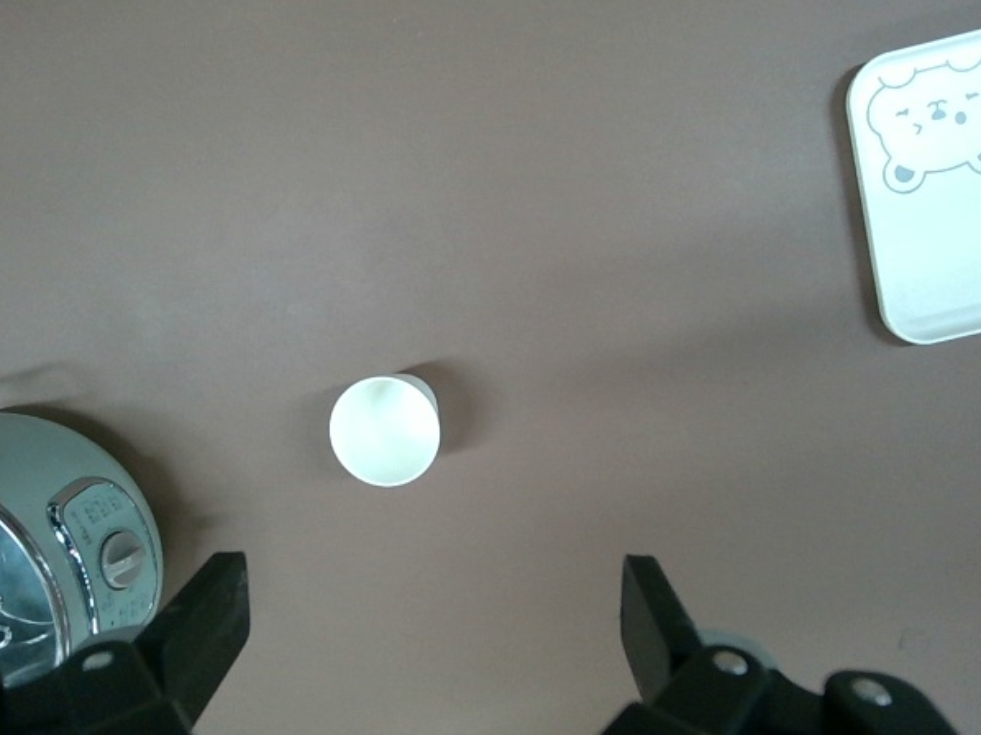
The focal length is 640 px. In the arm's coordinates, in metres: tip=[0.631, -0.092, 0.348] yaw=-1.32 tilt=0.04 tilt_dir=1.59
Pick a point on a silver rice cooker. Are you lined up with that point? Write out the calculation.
Silver rice cooker: at (51, 537)
Where the gripper would land: (480, 390)
Error right in the picture ≈ -0.281 m
Error up in the picture ≈ -0.079 m
Picture right, in the arm's axes = (cos(yaw), sin(yaw)) = (cos(-1.32), sin(-1.32)) = (0.248, -0.969)
Picture up, in the arm's axes = (-sin(yaw), cos(yaw)) = (0.969, 0.248)
Move = error right × picture right + error up × picture up = -0.281 × (0.248, -0.969) + (-0.079) × (0.969, 0.248) = (-0.146, 0.253) m
Goal = tip + move = (0.631, -0.092) + (-0.146, 0.253) = (0.485, 0.161) m
Length of the move = √((-0.146)² + 0.253²) = 0.292 m
Lined up (within 0.02 m)? 0.292 ≥ 0.02, so no
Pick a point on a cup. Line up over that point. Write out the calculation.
Cup: at (387, 415)
Where the gripper would land: (480, 390)
Error right in the picture ≈ -0.064 m
Error up in the picture ≈ -0.008 m
Picture right, in the arm's axes = (cos(yaw), sin(yaw)) = (cos(-1.32), sin(-1.32)) = (0.248, -0.969)
Picture up, in the arm's axes = (-sin(yaw), cos(yaw)) = (0.969, 0.248)
Move = error right × picture right + error up × picture up = -0.064 × (0.248, -0.969) + (-0.008) × (0.969, 0.248) = (-0.024, 0.060) m
Goal = tip + move = (0.631, -0.092) + (-0.024, 0.060) = (0.607, -0.032) m
Length of the move = √((-0.024)² + 0.060²) = 0.065 m
Already lined up (within 0.02 m)? 0.065 ≥ 0.02, so no
